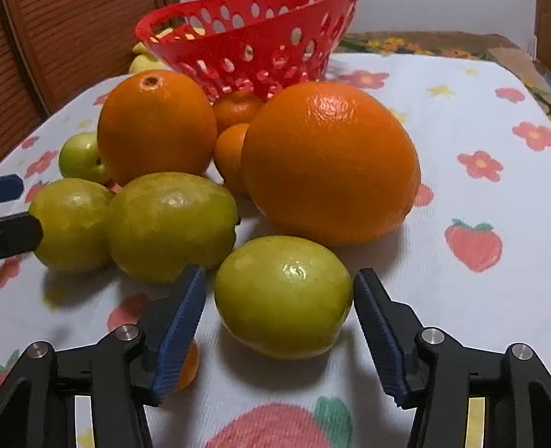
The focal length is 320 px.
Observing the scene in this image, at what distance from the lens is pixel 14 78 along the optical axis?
23.92 inches

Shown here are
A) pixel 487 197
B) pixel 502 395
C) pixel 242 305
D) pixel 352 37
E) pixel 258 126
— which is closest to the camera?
pixel 502 395

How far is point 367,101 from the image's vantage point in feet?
0.406

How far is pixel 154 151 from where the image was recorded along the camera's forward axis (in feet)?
0.519

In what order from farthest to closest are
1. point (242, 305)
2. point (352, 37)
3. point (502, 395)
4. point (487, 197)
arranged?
point (352, 37) → point (487, 197) → point (242, 305) → point (502, 395)

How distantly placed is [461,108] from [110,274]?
306 millimetres

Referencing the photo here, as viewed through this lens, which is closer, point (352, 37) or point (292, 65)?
point (292, 65)

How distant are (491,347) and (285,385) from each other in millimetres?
92

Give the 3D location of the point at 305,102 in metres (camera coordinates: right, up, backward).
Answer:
(0.012, 0.049, -0.123)

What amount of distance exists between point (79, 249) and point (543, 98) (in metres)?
1.165

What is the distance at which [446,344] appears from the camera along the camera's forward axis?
0.238 ft

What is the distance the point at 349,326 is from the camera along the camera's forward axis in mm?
137

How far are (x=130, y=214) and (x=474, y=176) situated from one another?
0.203 m

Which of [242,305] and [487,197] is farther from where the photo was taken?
[487,197]

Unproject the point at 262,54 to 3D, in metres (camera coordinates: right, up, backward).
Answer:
(-0.010, 0.127, -0.218)

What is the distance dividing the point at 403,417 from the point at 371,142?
0.364ft

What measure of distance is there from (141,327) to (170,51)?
221 mm

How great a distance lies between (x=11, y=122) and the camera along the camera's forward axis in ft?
2.097

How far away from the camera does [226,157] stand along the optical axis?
18.1 centimetres

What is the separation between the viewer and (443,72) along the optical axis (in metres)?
0.293

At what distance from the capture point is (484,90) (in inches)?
10.05

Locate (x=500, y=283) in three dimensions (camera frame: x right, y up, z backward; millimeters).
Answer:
(112, -33, -131)
